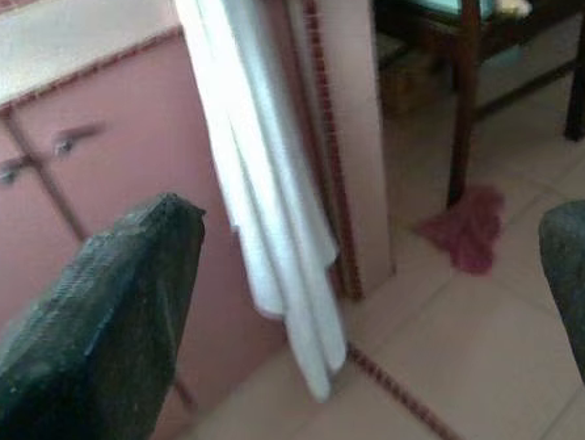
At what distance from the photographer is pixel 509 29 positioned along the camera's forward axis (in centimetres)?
88.2

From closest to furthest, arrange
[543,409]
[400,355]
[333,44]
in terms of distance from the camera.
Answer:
1. [333,44]
2. [543,409]
3. [400,355]

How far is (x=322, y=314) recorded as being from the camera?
0.780 metres

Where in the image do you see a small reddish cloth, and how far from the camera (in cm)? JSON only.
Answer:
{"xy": [467, 231], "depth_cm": 109.8}

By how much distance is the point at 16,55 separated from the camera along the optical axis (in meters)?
0.440

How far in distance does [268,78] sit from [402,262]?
0.661m

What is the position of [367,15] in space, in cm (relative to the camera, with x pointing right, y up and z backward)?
(10.3, 28.1, -69.5)

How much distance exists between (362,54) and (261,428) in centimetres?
64.5

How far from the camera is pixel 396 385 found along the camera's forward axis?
92.5cm

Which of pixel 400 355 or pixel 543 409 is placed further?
pixel 400 355

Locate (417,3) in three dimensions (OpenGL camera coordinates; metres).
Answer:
(0.233, 0.402, -0.935)

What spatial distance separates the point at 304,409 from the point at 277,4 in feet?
2.195

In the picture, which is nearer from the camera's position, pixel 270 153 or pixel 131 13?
pixel 131 13

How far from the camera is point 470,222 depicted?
1.108 meters

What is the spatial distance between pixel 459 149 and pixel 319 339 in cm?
49.7

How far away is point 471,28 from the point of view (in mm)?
852

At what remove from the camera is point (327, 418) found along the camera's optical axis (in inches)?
36.10

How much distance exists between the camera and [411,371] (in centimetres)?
93.6
